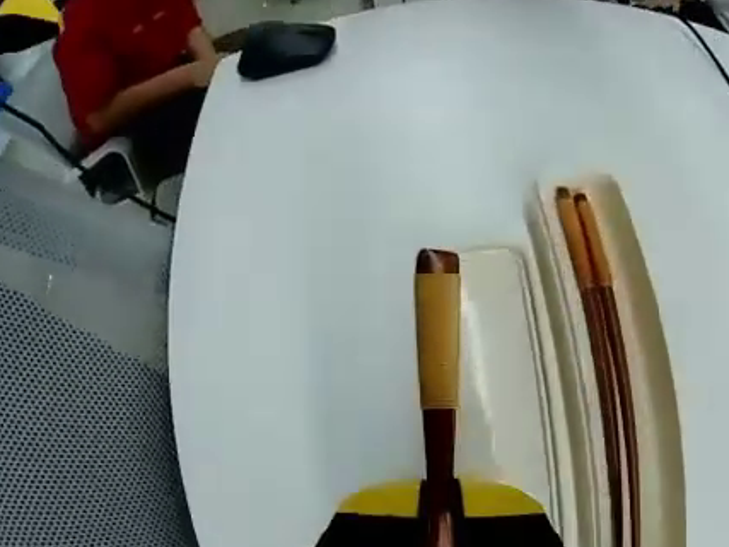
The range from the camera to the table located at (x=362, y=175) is 9.0in.
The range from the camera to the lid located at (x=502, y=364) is 6.4in.
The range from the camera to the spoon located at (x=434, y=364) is 4.7in.
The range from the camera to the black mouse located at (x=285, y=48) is 11.1in.
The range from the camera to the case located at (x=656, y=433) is 4.6in.
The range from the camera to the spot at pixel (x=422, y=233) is 7.9in.
